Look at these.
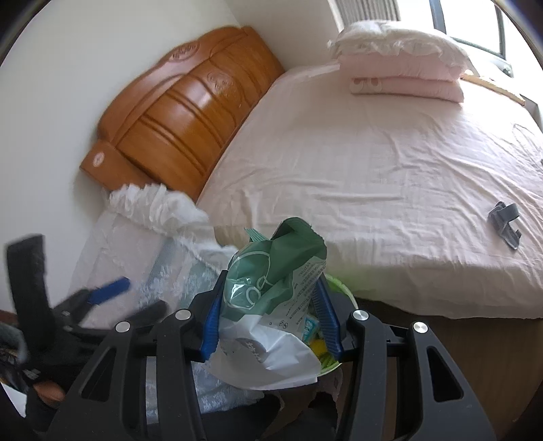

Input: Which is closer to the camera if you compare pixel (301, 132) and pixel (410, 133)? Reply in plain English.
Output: Pixel (410, 133).
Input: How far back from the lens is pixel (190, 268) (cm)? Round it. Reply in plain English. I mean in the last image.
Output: Around 38 centimeters.
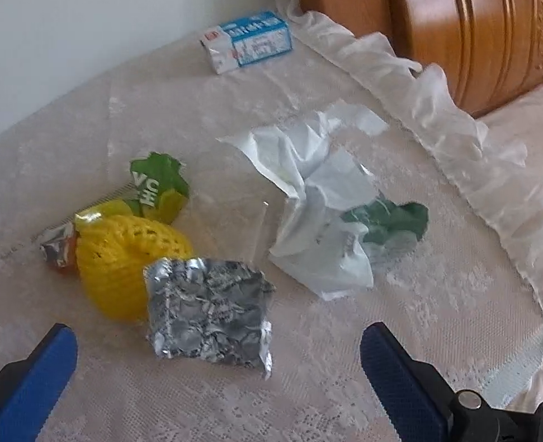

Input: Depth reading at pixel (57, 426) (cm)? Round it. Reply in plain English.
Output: 19 centimeters, roughly.
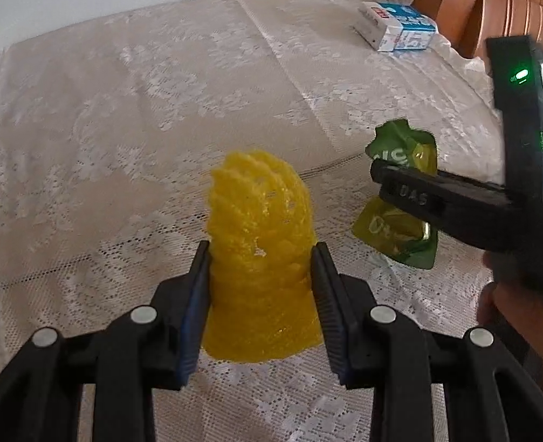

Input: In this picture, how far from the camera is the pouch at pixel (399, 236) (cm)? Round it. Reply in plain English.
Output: I'd estimate 22 centimeters.
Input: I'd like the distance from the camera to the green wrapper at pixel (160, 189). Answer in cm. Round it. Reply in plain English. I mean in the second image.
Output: Close to 27 centimeters.
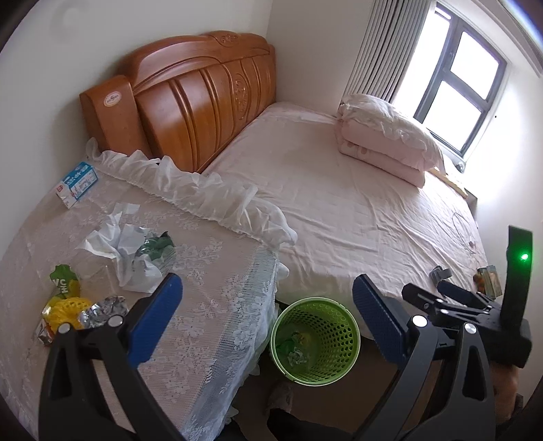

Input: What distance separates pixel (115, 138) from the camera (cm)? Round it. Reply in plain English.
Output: Estimated at 42 centimeters.
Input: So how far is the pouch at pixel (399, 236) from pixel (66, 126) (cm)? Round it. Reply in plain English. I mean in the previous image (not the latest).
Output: Around 27 centimeters.
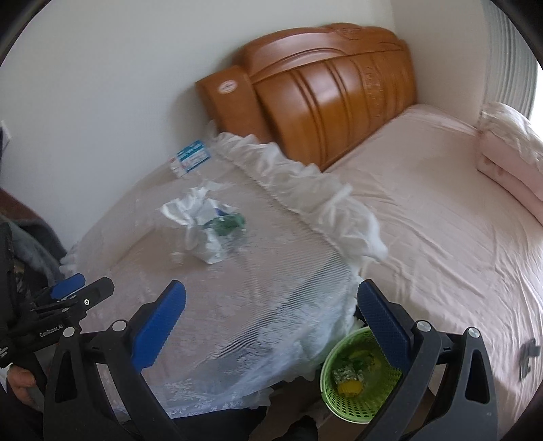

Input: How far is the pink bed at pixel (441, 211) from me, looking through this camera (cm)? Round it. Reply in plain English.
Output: The depth is 58 centimeters.
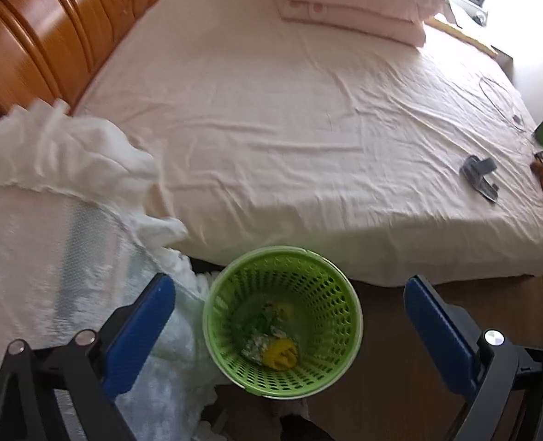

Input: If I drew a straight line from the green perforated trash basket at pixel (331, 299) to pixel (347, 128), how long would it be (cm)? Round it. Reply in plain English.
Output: It's about 42 centimeters.
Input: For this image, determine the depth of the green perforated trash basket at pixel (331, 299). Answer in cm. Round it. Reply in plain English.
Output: 54 centimeters.
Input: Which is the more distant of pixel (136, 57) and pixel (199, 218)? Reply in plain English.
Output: pixel (136, 57)
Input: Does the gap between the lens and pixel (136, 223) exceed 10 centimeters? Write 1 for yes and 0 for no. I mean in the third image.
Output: 1
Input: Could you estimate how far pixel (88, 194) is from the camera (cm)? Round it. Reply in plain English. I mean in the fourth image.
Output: Estimated at 33 centimeters.
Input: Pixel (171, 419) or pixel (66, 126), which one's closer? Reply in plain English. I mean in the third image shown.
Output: That's pixel (171, 419).
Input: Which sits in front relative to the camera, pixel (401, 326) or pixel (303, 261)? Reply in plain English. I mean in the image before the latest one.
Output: Pixel (401, 326).
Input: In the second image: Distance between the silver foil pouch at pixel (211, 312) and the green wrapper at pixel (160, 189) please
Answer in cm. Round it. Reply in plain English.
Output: About 12 centimeters apart.
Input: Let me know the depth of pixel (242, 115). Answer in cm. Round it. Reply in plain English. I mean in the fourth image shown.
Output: 106 centimeters from the camera.
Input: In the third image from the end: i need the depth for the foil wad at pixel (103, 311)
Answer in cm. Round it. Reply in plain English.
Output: Approximately 18 centimeters.
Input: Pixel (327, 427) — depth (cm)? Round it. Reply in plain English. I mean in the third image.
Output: Looks like 18 centimeters.
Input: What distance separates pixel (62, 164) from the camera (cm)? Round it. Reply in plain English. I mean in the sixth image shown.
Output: Roughly 20 centimeters from the viewpoint.
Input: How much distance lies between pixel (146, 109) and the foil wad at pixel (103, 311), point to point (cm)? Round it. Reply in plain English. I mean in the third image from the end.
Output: I get 54 centimeters.
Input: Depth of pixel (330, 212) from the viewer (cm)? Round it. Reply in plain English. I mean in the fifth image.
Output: Approximately 31 centimeters.
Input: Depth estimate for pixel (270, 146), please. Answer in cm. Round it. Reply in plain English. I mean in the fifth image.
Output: Looks like 43 centimeters.
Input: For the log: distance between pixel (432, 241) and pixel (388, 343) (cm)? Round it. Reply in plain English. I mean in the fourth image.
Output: Straight line: 112 centimeters.
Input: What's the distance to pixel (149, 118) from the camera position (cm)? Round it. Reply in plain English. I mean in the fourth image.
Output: I'd say 49 centimeters.
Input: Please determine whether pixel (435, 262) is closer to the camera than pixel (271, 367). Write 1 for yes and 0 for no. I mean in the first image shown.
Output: 0
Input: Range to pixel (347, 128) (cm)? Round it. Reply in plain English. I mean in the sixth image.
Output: Depth: 68 centimeters.
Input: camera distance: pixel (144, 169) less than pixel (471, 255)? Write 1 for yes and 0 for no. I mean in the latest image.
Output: 1
